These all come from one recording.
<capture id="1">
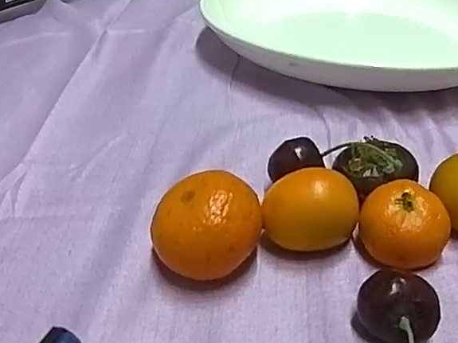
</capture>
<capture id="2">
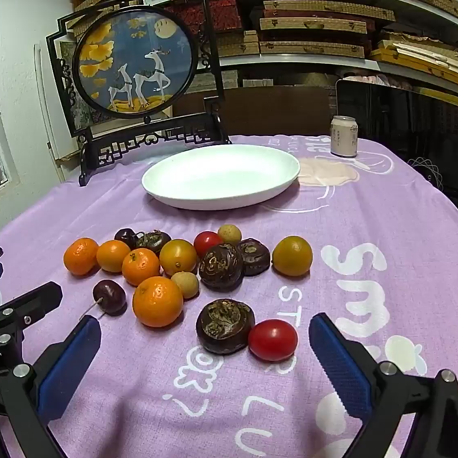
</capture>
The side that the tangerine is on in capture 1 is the right.
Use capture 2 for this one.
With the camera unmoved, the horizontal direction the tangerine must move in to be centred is right.
